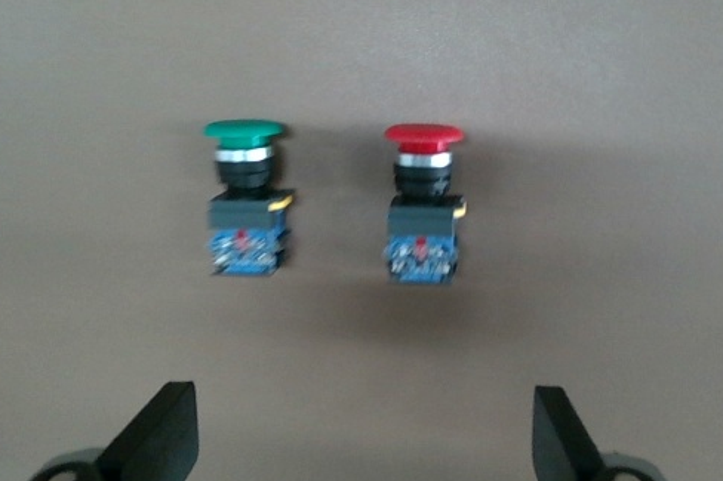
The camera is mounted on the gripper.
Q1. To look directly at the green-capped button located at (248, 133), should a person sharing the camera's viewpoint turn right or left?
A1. left

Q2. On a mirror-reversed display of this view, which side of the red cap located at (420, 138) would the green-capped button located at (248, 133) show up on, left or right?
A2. right

